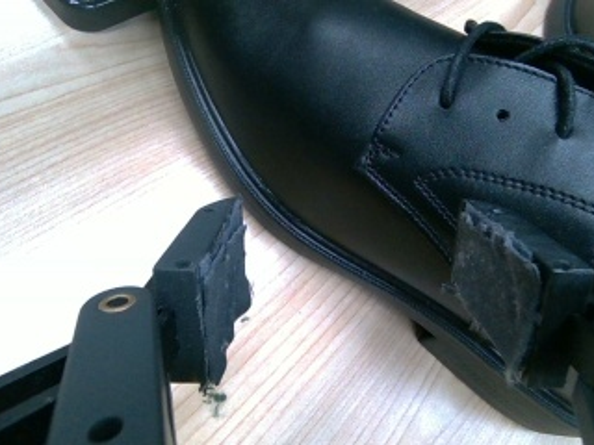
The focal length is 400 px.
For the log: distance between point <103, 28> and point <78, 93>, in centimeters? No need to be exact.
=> 4cm
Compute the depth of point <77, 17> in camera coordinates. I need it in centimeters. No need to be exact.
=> 18cm
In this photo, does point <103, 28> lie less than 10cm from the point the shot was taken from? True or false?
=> false
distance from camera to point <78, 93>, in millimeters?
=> 172mm
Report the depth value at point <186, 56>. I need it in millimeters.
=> 172mm
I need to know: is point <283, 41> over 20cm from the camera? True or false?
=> false
